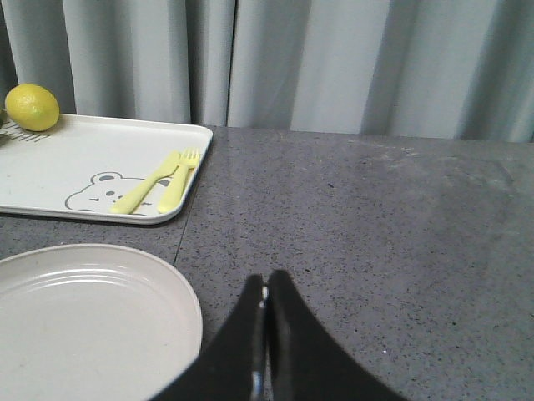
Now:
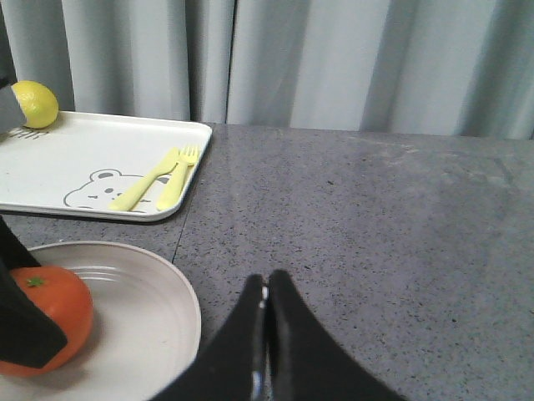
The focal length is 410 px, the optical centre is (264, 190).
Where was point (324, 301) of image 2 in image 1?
[325, 303]
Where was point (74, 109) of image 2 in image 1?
[75, 111]
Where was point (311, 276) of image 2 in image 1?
[312, 279]
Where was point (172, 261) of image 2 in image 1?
[173, 264]
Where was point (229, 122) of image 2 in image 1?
[230, 125]
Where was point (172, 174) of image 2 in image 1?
[173, 177]
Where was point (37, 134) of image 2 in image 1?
[38, 137]
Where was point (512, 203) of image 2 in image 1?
[512, 206]
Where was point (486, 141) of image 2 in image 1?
[487, 144]
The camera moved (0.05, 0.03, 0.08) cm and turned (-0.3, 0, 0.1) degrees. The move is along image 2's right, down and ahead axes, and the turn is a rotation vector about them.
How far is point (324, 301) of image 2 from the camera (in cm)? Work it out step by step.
Match in image 1: (325, 303)
Lens distortion: small
Without the rotation = (325, 303) rotated by (0.3, 0, -0.1) degrees = (325, 301)
Parallax in x = 325 - 324 = 1 px, too small to triangulate
Depth by eye: about 34.4 cm
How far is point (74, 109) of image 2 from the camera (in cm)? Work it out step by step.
Match in image 1: (75, 111)
Lens distortion: small
Without the rotation = (75, 111) rotated by (0.3, 0, -0.1) degrees = (75, 109)
Parallax in x = 75 - 74 = 1 px, too small to triangulate
Depth by eye: about 72.5 cm
